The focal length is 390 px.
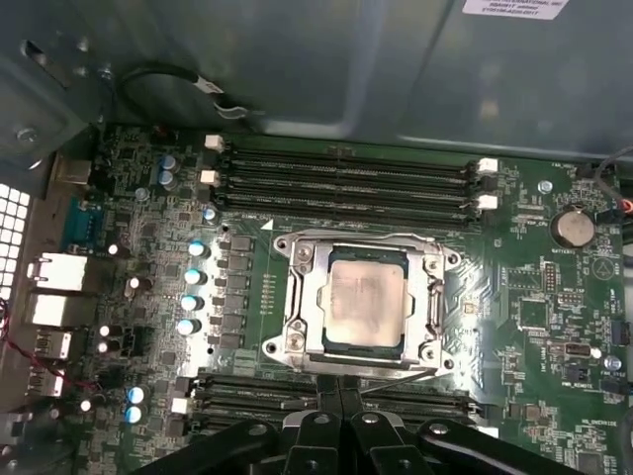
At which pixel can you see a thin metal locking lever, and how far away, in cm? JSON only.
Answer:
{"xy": [411, 378], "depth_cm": 20.4}

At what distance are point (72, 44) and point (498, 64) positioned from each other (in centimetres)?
16.8

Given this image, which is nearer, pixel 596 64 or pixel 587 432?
pixel 596 64

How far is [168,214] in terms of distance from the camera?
0.719ft

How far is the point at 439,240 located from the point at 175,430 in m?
0.165

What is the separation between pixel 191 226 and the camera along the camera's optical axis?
0.218 m

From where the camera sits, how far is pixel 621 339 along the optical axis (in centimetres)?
20.6

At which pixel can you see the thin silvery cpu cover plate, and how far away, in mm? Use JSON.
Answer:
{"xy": [305, 310], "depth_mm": 205}

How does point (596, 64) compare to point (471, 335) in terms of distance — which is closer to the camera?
point (596, 64)

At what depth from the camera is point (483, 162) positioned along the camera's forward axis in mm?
207

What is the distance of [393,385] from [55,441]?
0.172m

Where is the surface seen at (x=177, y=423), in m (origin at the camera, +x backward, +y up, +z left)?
(-0.184, -0.086, 0.065)

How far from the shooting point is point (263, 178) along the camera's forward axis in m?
0.222

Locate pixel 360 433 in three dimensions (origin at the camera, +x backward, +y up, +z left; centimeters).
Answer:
(-10.6, -5.2, -1.3)

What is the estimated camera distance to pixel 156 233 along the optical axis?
0.217 m

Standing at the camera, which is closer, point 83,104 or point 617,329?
point 83,104

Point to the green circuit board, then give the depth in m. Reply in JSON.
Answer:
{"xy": [554, 328], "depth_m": 0.210}

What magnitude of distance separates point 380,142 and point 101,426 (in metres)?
0.215

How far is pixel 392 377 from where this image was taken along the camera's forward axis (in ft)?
0.667

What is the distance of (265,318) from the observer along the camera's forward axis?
0.209m
